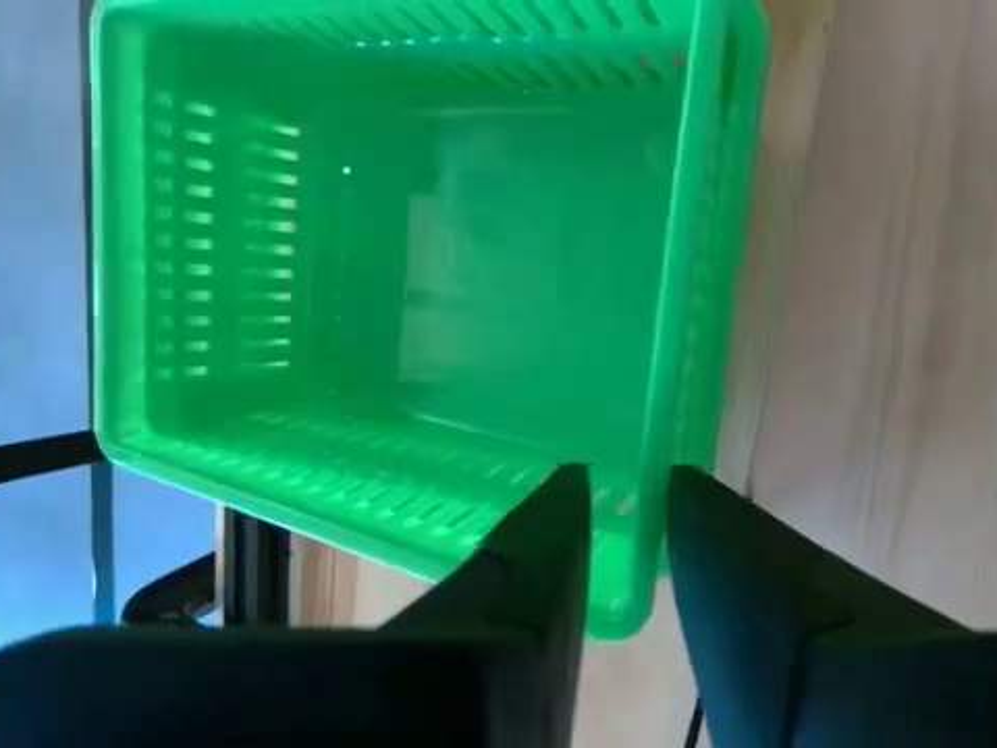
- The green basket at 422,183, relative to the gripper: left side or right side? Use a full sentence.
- Compared with the jaws, the green basket is off to the left.
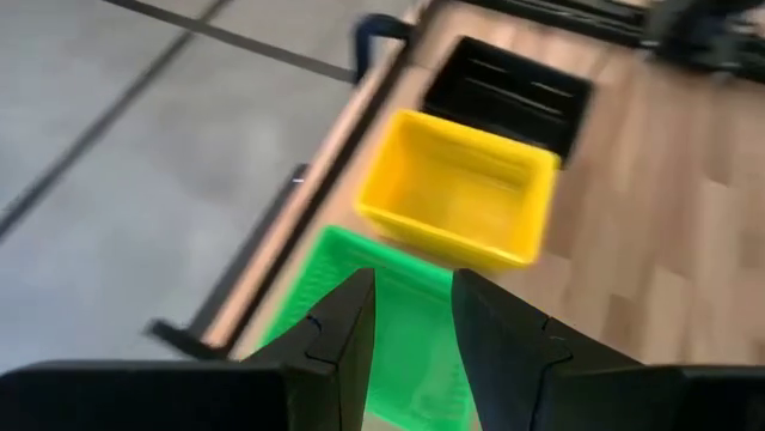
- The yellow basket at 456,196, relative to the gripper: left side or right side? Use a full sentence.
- Compared with the jaws, the yellow basket at 456,196 is off to the right.
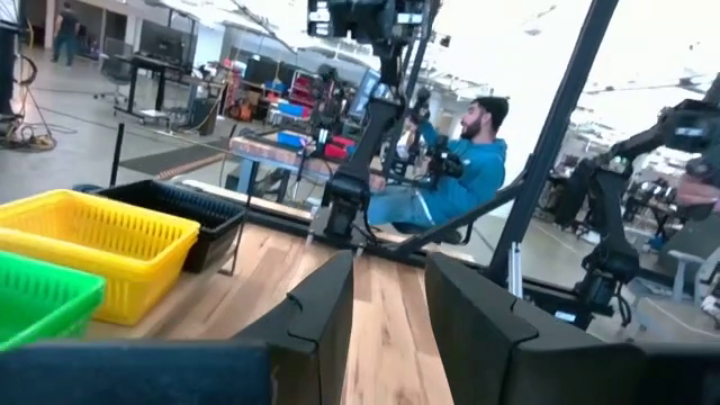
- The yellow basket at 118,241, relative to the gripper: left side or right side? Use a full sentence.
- Compared with the jaws, the yellow basket at 118,241 is off to the left.
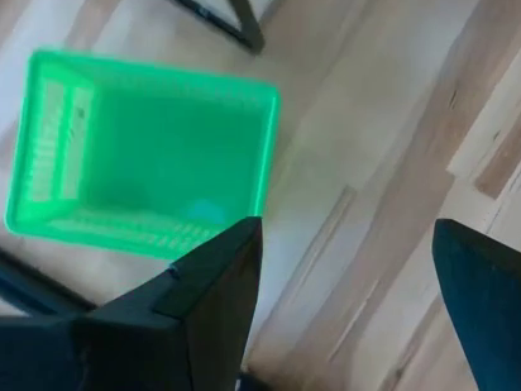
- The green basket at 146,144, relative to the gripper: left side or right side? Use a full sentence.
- Compared with the jaws, the green basket is off to the left.
